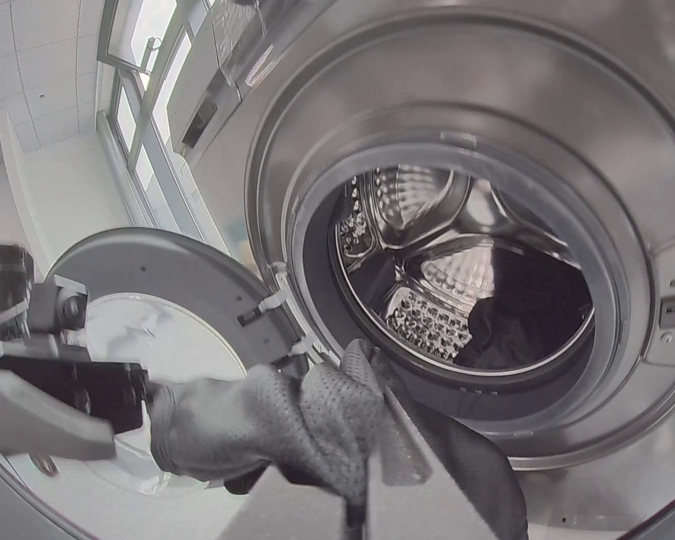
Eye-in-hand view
Give me the range from the camera to the spot at pixel 372,26. Give it in centimeters. A rough figure will do.
13
how far between the spot at pixel 433,219 and the spot at pixel 443,247
Give it in centimeters. A rough figure will do.
6
How much farther from the camera is the spot at pixel 433,219 than the spot at pixel 224,268 (centimeters)? A rough figure will do.
16
How far off is the spot at pixel 513,302 from whoever took this picture (centimeters)? A rough figure will do.
40
At what distance from the camera does the spot at pixel 447,2 appear (centimeters)? A rough figure will do.
9
Find the distance between the spot at pixel 443,247 and the camera. Give it in centimeters. A rough figure will do.
51
How far off is the spot at pixel 387,246 from whoever took this picture (centimeters)? A rough figure will do.
60
From the spot at pixel 447,2, how far is the spot at pixel 387,246 (centimeters)? A rough figure will do.
52
